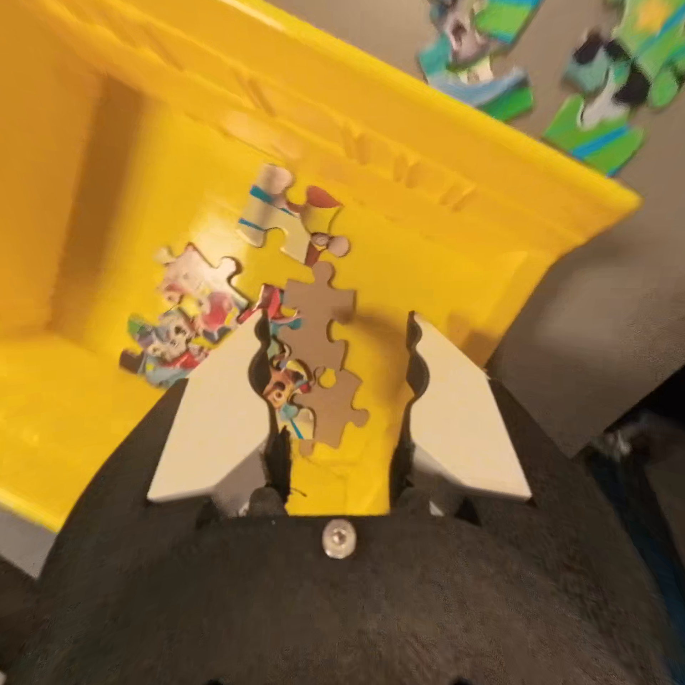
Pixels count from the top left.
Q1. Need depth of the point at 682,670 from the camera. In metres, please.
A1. 1.033 metres

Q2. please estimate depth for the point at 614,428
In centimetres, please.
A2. 80.8 centimetres

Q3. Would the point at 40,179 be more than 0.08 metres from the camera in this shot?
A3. yes

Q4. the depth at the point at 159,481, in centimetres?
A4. 6.2 centimetres

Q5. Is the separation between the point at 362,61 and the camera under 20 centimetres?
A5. yes

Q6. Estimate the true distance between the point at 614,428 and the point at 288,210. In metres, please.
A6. 1.065 metres

